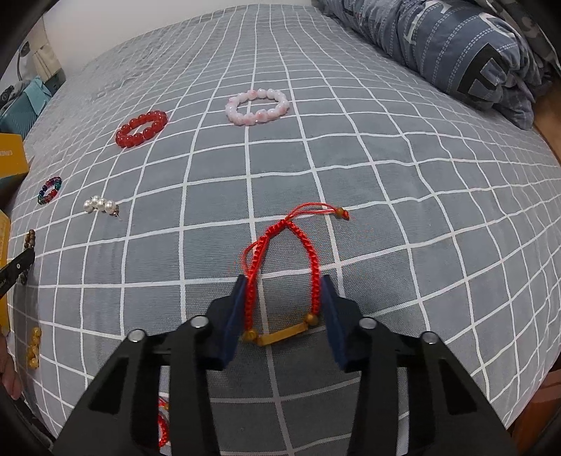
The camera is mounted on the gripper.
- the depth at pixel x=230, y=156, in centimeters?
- 16.6 centimeters
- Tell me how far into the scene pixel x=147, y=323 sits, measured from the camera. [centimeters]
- 10.6 centimeters
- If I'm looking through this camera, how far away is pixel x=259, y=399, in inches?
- 3.5 inches
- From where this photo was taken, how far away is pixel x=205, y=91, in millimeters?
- 240 millimeters
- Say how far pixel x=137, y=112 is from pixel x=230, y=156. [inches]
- 8.6 inches
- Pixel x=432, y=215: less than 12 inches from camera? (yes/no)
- Yes
